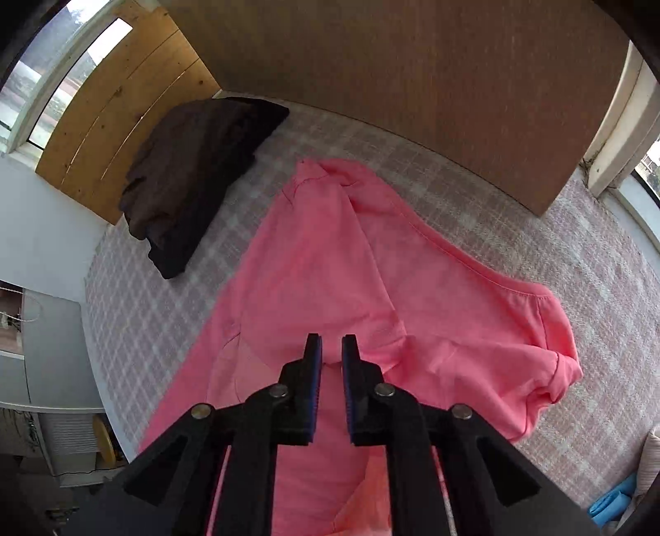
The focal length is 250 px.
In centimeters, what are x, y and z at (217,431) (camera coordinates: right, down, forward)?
(-3.4, 4.7, 6.1)

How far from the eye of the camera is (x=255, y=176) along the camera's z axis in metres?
0.265

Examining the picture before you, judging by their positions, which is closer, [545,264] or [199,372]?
[545,264]

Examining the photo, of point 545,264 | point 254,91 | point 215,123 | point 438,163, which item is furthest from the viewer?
point 254,91

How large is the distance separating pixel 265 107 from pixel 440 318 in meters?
0.308

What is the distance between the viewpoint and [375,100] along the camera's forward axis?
0.193 m

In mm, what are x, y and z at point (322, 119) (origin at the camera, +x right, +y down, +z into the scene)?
(-10, -180, 255)

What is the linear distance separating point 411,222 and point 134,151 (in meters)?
0.543

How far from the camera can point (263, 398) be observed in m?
0.071

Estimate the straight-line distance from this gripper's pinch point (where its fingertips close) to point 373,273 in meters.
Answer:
0.071

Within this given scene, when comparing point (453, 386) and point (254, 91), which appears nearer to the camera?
point (453, 386)

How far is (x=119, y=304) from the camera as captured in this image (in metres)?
0.321

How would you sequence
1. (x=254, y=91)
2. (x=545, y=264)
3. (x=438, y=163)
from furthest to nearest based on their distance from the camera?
(x=254, y=91) > (x=438, y=163) > (x=545, y=264)

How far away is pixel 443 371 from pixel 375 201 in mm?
136

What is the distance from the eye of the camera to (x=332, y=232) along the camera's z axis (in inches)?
7.72

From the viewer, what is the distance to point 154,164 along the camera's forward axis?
26.6 cm

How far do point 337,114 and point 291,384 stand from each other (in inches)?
10.96

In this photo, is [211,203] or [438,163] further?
[211,203]

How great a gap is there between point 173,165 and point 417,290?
29.3cm

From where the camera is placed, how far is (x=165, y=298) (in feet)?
0.888

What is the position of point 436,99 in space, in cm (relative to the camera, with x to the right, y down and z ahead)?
(8.0, -13.4, 14.7)

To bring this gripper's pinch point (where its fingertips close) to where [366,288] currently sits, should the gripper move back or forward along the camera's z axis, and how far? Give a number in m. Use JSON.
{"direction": "forward", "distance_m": 0.050}

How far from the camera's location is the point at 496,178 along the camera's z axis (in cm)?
16.7

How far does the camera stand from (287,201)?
0.733 feet

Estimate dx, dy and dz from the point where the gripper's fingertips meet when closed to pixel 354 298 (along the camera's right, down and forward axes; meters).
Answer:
(0.015, -0.020, 0.049)

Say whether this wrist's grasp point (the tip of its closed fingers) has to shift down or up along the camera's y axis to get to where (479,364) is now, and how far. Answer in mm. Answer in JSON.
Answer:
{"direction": "down", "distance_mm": 24}

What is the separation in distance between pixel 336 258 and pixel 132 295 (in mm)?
336
